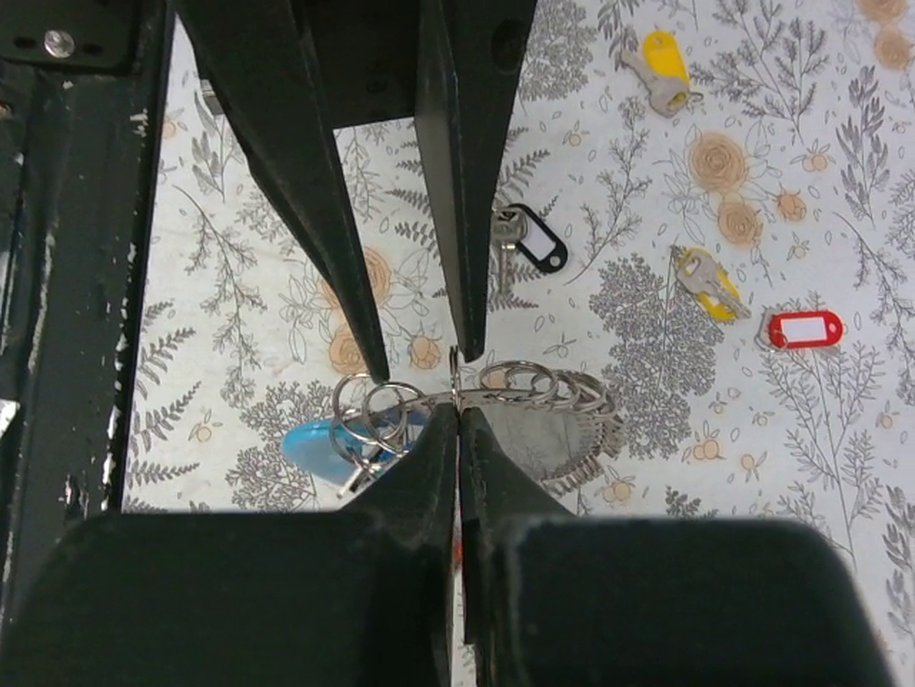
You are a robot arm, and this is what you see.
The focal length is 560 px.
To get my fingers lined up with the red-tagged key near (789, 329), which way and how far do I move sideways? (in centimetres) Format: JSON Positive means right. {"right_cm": 19.9}
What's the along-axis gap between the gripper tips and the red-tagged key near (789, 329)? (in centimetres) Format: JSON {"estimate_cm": 14.6}
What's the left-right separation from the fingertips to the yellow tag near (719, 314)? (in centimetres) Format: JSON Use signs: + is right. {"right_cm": 15.5}
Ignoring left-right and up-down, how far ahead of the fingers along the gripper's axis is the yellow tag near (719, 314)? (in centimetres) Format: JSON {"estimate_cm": 15.2}
